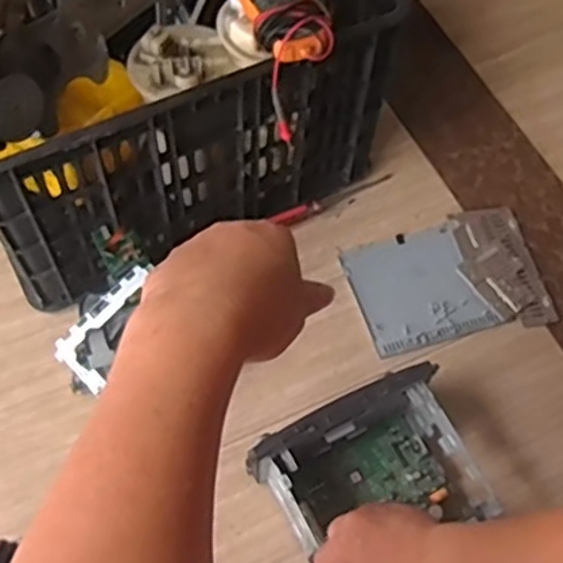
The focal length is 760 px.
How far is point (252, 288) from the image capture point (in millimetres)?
360

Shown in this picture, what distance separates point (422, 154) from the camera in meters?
1.088

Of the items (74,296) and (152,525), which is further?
(74,296)

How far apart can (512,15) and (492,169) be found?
0.363 meters

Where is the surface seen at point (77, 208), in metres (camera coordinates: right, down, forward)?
(-0.221, -0.080, 0.830)

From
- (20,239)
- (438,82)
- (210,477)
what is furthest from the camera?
(438,82)

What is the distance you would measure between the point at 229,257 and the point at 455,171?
759 mm

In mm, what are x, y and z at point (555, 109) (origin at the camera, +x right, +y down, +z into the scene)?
(409, -256, 1149)

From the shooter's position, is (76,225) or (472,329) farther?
(472,329)

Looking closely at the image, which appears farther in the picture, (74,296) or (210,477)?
(74,296)

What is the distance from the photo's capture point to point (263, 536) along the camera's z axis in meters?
0.812

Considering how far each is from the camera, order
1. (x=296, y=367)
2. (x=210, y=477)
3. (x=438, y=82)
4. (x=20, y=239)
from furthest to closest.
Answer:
(x=438, y=82) > (x=296, y=367) > (x=20, y=239) > (x=210, y=477)

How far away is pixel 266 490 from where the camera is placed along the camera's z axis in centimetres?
82.6

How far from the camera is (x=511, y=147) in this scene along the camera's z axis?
110.1cm

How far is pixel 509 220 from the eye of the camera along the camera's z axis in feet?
3.360

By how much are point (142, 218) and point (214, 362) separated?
58.4 cm

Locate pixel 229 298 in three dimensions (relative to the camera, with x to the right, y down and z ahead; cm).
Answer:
(-2.3, 0.8, 34.4)

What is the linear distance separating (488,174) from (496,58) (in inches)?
9.14

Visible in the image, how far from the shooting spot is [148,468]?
29.3 centimetres

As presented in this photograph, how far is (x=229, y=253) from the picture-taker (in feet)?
1.224

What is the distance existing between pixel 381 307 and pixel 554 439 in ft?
0.836

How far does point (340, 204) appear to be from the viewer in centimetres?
103.7

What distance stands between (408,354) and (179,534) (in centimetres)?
67.1
